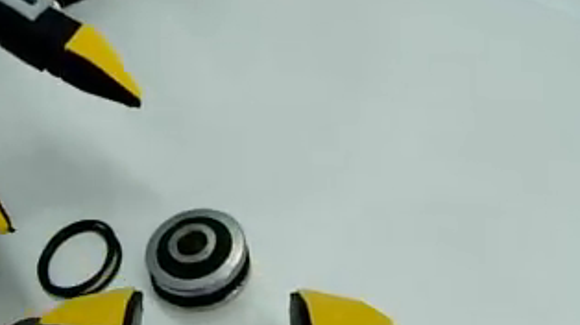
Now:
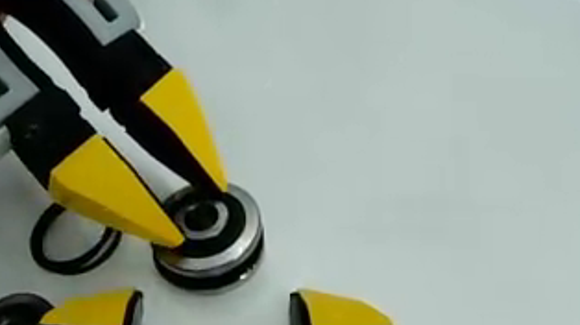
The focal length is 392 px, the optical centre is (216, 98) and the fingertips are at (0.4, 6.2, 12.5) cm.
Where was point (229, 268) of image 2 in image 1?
[219, 286]
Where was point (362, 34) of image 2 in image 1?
[345, 54]
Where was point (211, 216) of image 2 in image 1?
[201, 241]
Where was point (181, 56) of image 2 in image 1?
[169, 82]
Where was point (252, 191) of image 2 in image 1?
[237, 215]
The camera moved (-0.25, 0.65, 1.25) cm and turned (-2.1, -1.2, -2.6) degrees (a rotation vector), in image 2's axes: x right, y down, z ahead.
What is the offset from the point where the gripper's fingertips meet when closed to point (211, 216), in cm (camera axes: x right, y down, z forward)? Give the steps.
In image 1: (201, 241)
Lens distortion: small
With the camera's turn undone = (201, 241) rotated by (2.1, 1.2, 2.6) degrees = (203, 224)
Disparity in x = 203 − 211 = -8 px, too small to triangulate
Depth ≈ 13.6 cm
Right of the camera = (x − centre x) × depth ÷ focal length = (211 − 216) × 13.6 ÷ 392 = -0.2 cm
Down from the camera = (y − centre y) × depth ÷ focal length = (216 − 98) × 13.6 ÷ 392 = 4.1 cm
From the fingertips = (right, down, depth) − fingertips = (-0.2, 4.1, 13.6) − (0.4, 6.2, 12.5) = (-0.6, -2.1, 1.1) cm
If I closed now, would that point be between the fingertips? no
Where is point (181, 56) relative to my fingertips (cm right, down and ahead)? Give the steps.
In image 1: (169, 82)
Lens distortion: small
With the camera's turn undone = (169, 82) rotated by (2.1, 1.2, 2.6) degrees = (178, 66)
Disparity in y = 66 − 56 = 10 px
Pixels from centre = 66 − 98 = -32 px
Depth = (focal length × move down − pixels from centre × move ahead) ÷ disparity = (392 × 0.65 − (-32) × 1.25) ÷ 10 = (254.8 − (-40)) ÷ 10 = 294.8 ÷ 10 = 29.5 cm
Right of the camera = (x − centre x) × depth ÷ focal length = (181 − 216) × 29.5 ÷ 392 = -2.6 cm
Down from the camera = (y − centre y) × depth ÷ focal length = (56 − 98) × 29.5 ÷ 392 = -3.2 cm
From the fingertips = (right, down, depth) − fingertips = (-2.6, -3.2, 29.5) − (0.4, 6.2, 12.5) = (-3.0, -9.4, 17.0) cm
If I closed now, would that point be between the fingertips? no
